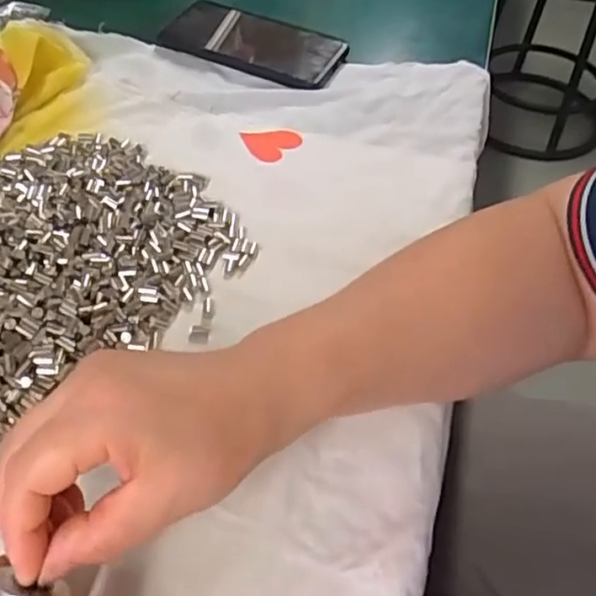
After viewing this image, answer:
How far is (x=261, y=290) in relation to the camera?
0.391 meters

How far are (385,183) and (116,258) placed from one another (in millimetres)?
194

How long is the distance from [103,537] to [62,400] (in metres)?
0.050

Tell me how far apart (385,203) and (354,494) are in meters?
0.199

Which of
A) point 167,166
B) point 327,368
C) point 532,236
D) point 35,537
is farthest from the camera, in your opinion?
point 167,166

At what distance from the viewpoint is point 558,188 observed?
350 millimetres

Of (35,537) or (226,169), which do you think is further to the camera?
(226,169)

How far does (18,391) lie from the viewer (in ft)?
1.095

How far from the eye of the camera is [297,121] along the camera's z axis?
1.623 feet

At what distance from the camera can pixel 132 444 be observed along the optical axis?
0.755 feet

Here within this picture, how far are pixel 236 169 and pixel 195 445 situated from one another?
265 millimetres

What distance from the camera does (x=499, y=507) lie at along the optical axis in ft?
1.599

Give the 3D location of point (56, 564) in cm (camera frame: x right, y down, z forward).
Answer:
(-8.6, 9.4, 23.7)

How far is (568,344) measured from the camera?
0.341 m

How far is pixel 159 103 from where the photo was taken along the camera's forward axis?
19.54 inches

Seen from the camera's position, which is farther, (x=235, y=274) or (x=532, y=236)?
(x=235, y=274)

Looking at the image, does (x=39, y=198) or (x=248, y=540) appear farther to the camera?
(x=39, y=198)

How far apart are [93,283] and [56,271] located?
0.024 metres

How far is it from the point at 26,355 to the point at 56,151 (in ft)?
0.593

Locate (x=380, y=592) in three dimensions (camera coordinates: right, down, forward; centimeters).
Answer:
(3.3, 12.0, 29.2)

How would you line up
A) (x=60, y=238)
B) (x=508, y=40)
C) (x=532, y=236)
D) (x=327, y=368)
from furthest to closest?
(x=508, y=40), (x=60, y=238), (x=532, y=236), (x=327, y=368)

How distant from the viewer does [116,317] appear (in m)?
0.365

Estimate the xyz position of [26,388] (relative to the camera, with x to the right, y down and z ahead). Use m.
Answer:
(-0.143, 0.047, 0.335)
